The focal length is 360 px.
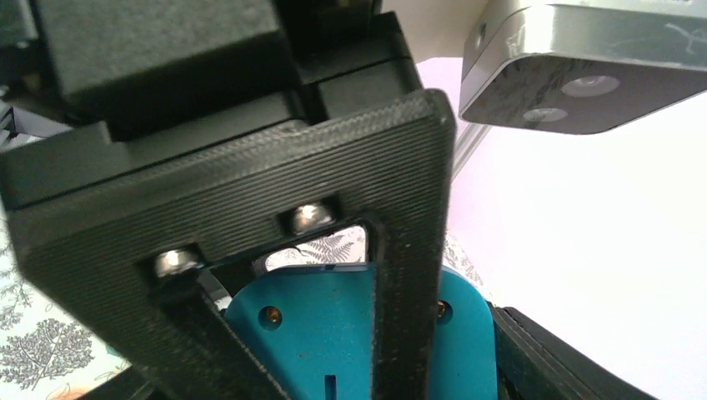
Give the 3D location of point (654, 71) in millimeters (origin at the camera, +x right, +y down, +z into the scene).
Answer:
(66, -29, 78)

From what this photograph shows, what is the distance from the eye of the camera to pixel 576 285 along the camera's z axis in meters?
0.520

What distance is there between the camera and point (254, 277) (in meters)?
0.104

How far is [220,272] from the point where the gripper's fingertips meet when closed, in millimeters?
44

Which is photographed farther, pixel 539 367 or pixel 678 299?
pixel 678 299

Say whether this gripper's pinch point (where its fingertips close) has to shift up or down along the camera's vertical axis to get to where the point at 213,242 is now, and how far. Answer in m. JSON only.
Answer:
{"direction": "up", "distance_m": 0.028}

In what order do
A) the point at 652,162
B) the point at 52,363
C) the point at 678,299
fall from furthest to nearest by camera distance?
1. the point at 652,162
2. the point at 678,299
3. the point at 52,363

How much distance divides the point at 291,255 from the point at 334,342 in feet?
1.406

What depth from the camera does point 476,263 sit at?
0.688 meters

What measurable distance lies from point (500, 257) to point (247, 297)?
2.078 ft

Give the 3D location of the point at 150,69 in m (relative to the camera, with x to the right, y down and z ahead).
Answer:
(-0.026, -0.017, 0.045)

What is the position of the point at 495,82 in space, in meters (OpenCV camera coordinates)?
(0.034, -0.029, 0.086)

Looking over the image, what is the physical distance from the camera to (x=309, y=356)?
0.081 m

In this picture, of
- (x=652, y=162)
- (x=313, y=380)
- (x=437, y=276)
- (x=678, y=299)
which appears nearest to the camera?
(x=437, y=276)

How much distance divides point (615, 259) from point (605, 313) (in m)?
0.075

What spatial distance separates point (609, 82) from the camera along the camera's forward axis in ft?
0.272

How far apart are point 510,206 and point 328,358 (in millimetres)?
627

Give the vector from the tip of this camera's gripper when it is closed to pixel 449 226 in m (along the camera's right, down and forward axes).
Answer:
(0.201, 0.016, 0.672)

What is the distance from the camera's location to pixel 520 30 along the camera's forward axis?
0.242 ft

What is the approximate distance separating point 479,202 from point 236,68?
707 mm

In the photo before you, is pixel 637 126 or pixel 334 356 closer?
pixel 334 356

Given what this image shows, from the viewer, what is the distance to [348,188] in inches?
2.13

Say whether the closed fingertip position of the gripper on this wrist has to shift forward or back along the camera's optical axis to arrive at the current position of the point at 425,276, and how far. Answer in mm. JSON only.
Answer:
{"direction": "back", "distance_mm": 35}

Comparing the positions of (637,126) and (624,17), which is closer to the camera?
(624,17)

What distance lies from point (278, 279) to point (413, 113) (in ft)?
0.166

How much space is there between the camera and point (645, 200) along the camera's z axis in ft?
1.506

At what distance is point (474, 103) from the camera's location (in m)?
0.099
